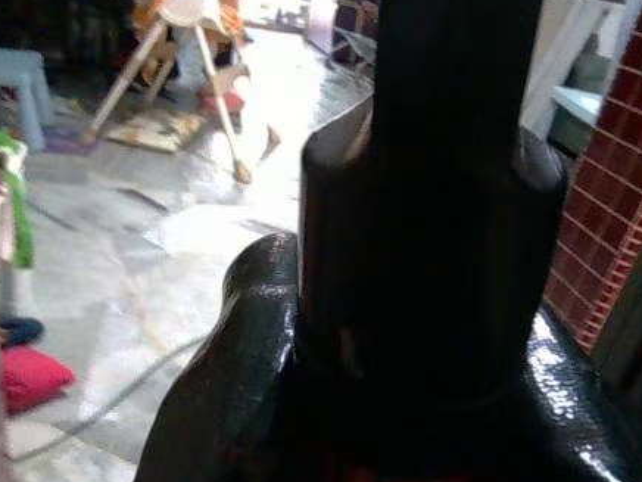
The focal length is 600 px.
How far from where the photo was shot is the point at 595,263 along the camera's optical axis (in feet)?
3.145

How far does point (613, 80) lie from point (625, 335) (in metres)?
0.419

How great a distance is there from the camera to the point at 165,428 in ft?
0.199

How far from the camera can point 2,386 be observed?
889 mm

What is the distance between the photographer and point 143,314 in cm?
143.9

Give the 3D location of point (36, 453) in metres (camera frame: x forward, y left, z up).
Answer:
(1.060, 0.499, -0.371)

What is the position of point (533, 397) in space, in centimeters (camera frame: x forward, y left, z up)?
(6.0, -2.2, -1.6)

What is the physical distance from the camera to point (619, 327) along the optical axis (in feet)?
3.226

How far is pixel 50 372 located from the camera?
1161 millimetres

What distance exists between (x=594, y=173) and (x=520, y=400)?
1013mm

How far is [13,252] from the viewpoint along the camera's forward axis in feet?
3.527

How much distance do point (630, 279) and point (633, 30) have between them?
1.263ft

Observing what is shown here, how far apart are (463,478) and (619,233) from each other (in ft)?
3.170

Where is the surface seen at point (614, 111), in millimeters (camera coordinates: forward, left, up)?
(936, -464, 205)

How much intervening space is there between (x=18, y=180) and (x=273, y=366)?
1181mm

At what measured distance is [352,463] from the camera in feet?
0.207

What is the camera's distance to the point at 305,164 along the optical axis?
6.1 centimetres
